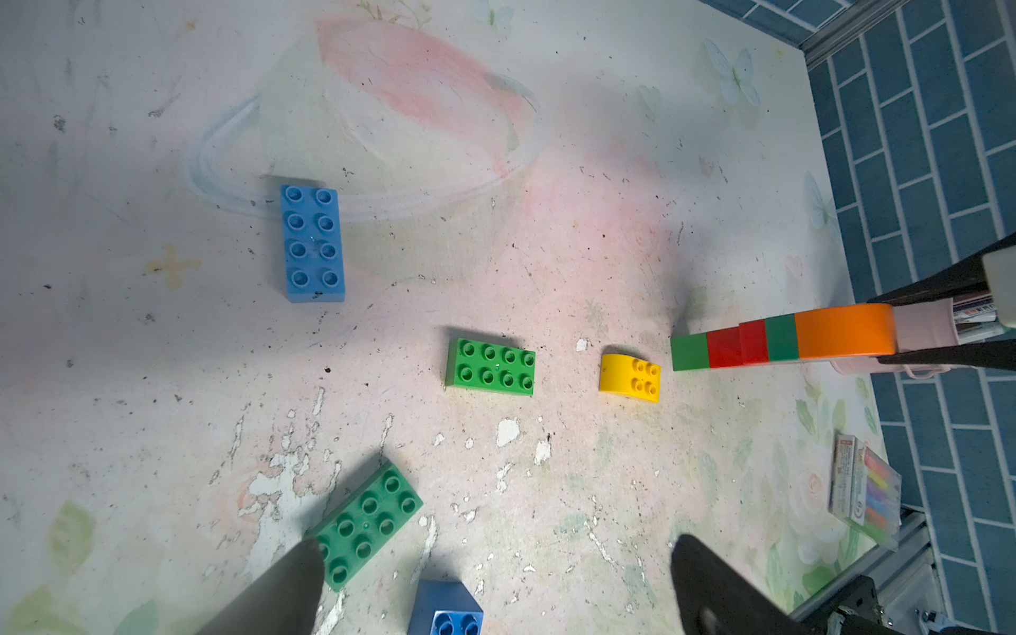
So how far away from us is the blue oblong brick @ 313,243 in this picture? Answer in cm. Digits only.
21.5
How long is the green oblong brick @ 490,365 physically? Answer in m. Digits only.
0.065
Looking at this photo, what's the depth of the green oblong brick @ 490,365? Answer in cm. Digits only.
25.4
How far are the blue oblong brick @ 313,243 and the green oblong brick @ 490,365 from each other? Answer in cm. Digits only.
13.4
